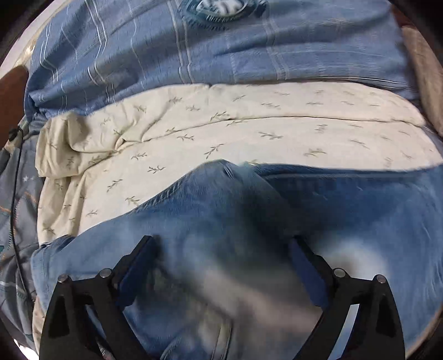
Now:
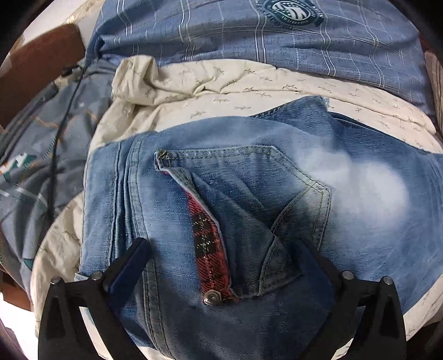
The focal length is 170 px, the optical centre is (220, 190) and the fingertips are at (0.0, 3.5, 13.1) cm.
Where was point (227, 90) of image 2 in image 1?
[148, 136]
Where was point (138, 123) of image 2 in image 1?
[70, 196]
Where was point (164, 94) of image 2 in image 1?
[86, 158]
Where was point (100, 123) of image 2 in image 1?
[39, 207]
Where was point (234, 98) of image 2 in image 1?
[152, 150]
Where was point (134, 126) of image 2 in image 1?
[67, 202]
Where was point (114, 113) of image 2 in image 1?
[47, 193]
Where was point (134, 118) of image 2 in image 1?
[66, 192]
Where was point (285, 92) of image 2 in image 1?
[213, 126]
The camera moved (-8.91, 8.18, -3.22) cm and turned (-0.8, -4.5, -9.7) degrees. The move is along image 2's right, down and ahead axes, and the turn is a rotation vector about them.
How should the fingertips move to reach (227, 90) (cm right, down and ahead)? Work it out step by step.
In image 1: (148, 136)
Lens distortion: too large to triangulate
Depth by eye ~ 27.2 cm
Right of the camera ~ 1.3 cm
Down from the camera ~ -18.2 cm
Offset = (right, down, depth) - fingertips = (1.3, -18.2, 27.2) - (0.0, 3.5, 13.1) = (1.3, -21.7, 14.1) cm
Between the fingers? no
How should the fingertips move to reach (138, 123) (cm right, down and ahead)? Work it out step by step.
In image 1: (70, 196)
Lens distortion: too large to triangulate
Depth by eye ~ 24.4 cm
Right of the camera ~ -13.8 cm
Down from the camera ~ -11.2 cm
Offset = (right, down, depth) - fingertips = (-13.8, -11.2, 24.4) - (0.0, 3.5, 13.1) = (-13.8, -14.7, 11.3) cm
Between the fingers? no
